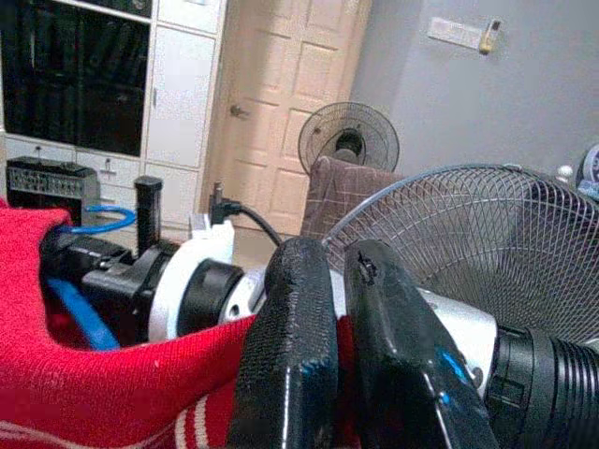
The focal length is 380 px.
(1) So how far away from us is the spot at (65,432) in this picture? Roughly is fine.
Solution: Roughly 11 cm.
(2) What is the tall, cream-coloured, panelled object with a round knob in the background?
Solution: It is a door.
(3) Would you say the red cloth located at (111,383) or the spot at (515,192) is farther from the camera?
Solution: I think the spot at (515,192).
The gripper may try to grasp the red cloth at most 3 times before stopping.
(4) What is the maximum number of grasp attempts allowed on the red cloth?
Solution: At most 3 grasp attempts are allowed.
(5) Work out how far the spot at (65,432) is from the red cloth located at (111,383). Roughly is fine.
Solution: Around 2 cm.
(6) How far away from the viewer does the spot at (40,357) sit? Roughly is fine.
Solution: Roughly 11 cm from the viewpoint.
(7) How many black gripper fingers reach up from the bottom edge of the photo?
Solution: There are two black gripper fingers.
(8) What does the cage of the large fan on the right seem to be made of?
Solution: Metal
